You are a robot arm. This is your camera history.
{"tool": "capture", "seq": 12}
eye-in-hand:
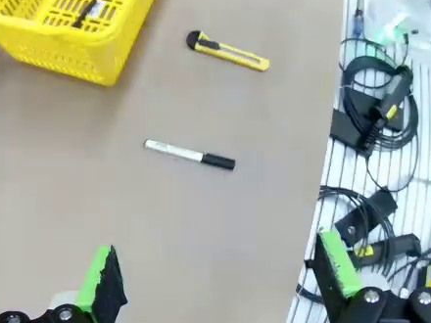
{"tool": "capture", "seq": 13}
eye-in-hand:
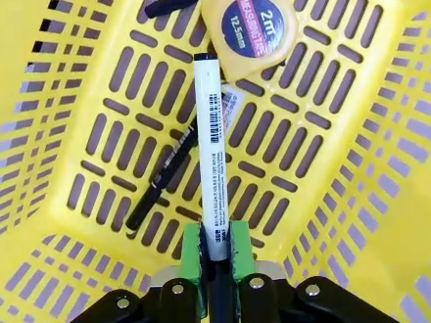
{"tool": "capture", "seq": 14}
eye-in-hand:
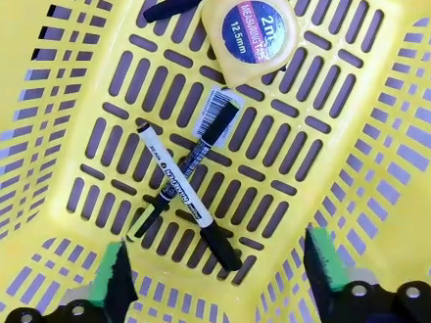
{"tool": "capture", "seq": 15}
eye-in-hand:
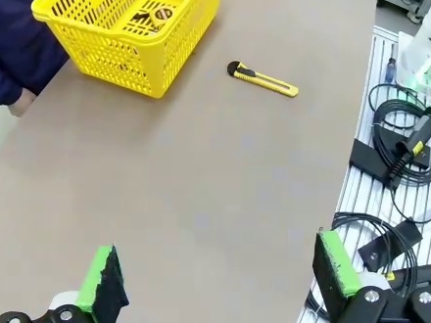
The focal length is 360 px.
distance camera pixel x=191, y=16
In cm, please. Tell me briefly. Looking through the camera, pixel x=191, y=16 is about 56.7 cm away.
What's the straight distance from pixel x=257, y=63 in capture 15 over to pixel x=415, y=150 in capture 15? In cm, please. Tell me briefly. Straight-line distance, pixel x=257, y=63 in capture 15 to pixel x=415, y=150 in capture 15: 41.6 cm.
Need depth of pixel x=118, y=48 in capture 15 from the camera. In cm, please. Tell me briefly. The depth of pixel x=118, y=48 in capture 15 is 50.7 cm.
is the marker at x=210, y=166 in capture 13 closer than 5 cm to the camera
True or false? False.
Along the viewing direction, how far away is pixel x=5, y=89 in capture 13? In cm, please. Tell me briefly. Pixel x=5, y=89 in capture 13 sits 15.4 cm from the camera.
